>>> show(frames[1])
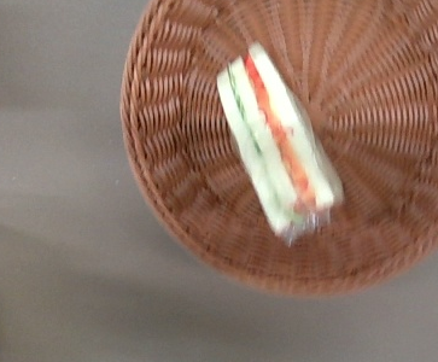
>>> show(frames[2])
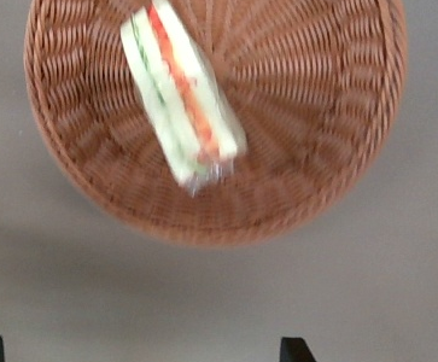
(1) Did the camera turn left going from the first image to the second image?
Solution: no
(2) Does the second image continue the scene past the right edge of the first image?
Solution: yes
